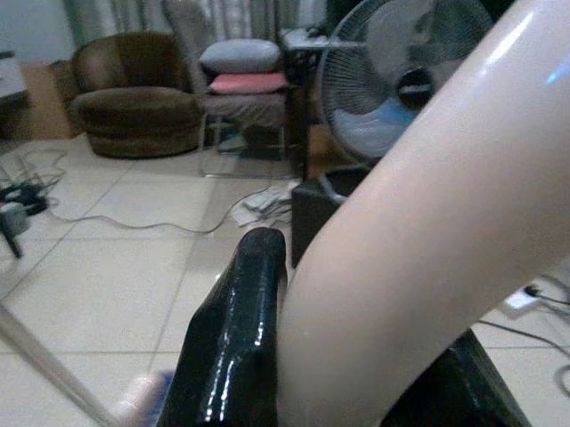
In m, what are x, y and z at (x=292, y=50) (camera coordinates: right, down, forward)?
(0.019, -0.432, 0.980)

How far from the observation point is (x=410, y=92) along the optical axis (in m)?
0.806

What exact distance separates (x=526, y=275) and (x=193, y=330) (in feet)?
0.211

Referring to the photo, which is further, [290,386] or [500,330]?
[500,330]

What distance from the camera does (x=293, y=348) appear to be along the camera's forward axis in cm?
6.3

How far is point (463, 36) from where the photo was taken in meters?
0.802

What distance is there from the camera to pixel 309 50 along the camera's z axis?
0.962 meters

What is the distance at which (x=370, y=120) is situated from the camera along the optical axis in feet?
2.857

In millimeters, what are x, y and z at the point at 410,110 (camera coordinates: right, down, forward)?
(288, -227, 833)

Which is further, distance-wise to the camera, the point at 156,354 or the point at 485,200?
the point at 156,354

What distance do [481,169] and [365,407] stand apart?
4.5cm

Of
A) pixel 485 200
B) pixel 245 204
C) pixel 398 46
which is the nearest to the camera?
pixel 485 200

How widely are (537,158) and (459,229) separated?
1.6cm

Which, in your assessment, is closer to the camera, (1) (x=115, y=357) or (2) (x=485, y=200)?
(2) (x=485, y=200)

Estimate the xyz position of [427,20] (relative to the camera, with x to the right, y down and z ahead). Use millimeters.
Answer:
(313, -417, 797)

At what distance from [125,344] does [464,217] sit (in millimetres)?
998

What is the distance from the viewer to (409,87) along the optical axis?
31.60 inches

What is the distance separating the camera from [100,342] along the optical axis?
89.7 centimetres

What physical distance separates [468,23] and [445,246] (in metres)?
0.925

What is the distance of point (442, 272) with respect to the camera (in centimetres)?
6.7

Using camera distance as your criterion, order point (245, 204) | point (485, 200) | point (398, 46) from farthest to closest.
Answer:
point (245, 204) > point (398, 46) > point (485, 200)

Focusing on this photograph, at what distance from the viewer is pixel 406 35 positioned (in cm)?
79.9
